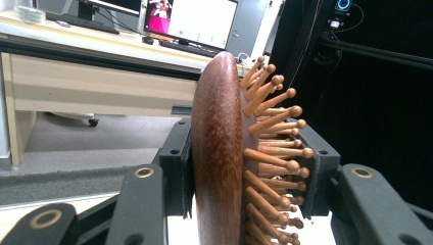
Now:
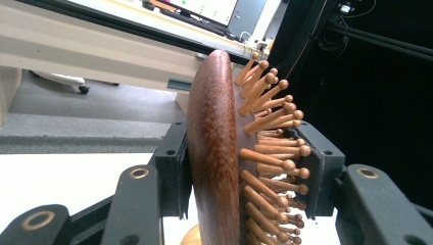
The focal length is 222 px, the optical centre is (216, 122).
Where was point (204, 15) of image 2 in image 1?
[202, 42]
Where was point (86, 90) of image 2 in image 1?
[95, 122]
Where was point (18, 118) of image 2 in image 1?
[34, 157]
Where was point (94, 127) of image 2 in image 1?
[104, 158]
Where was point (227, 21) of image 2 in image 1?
[224, 45]
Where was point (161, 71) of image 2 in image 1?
[165, 99]
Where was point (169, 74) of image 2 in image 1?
[172, 101]
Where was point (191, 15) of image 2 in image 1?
[189, 43]
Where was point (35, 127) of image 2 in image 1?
[49, 163]
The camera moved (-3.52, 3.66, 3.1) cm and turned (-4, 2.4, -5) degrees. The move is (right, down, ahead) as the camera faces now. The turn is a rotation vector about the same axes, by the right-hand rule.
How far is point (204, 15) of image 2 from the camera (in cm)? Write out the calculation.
In image 1: (202, 42)
Lens distortion: small
Corrected for the turn = (202, 42) rotated by (4, -2.4, 5) degrees = (200, 22)
Disparity in y = 22 - 15 = 7 px, too small to triangulate
Depth by eye ≈ 154.8 cm
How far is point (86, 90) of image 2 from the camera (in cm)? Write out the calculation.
In image 1: (95, 122)
Lens distortion: small
Corrected for the turn = (95, 122) rotated by (4, -2.4, 5) degrees = (83, 95)
Disparity in y = 95 - 90 = 5 px, too small to triangulate
Depth by eye ≈ 159.2 cm
